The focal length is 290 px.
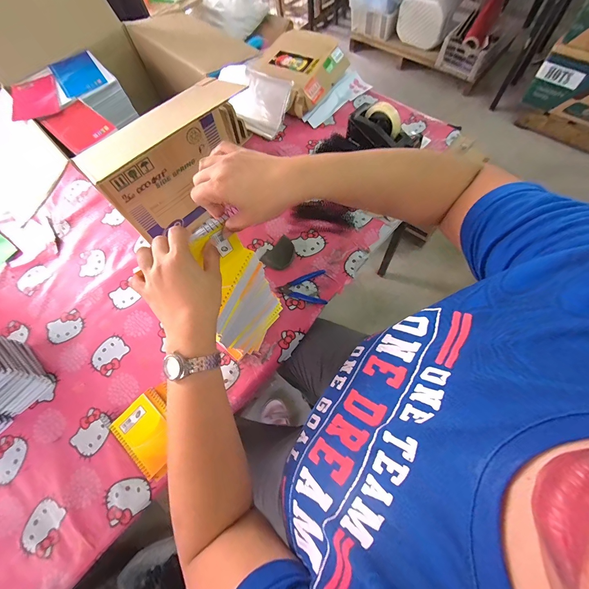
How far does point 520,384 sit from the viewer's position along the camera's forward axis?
0.632ft

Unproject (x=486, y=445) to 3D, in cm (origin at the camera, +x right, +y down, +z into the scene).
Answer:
(12.6, 9.9, 18.7)

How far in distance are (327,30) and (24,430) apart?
9.534ft

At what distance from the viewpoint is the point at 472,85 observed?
1.728 meters

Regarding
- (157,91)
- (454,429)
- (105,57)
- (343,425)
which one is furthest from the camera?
(157,91)

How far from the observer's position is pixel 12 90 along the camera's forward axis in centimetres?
54.2

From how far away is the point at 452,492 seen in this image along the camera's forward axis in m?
0.186

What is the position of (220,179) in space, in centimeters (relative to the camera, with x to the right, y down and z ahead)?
(-7.6, -11.9, 29.5)

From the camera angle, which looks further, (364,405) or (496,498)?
(364,405)

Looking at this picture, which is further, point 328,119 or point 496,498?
point 328,119

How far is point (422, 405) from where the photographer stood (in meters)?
0.244

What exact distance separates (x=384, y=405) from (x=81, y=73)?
0.785 m

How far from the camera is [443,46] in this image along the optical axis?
168.5 cm

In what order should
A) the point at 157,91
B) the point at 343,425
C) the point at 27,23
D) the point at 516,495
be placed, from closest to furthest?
the point at 516,495 → the point at 343,425 → the point at 27,23 → the point at 157,91

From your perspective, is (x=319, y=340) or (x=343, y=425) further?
(x=319, y=340)

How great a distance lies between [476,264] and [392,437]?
192 millimetres

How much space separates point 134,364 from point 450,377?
0.623m

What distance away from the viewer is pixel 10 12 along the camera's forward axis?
540mm

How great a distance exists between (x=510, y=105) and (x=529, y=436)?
2.250m

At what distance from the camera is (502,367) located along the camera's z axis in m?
0.211

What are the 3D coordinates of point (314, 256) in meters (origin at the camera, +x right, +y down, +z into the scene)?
(0.049, -0.093, 0.706)

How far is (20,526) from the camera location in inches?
20.21

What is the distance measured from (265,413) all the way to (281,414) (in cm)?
6.5
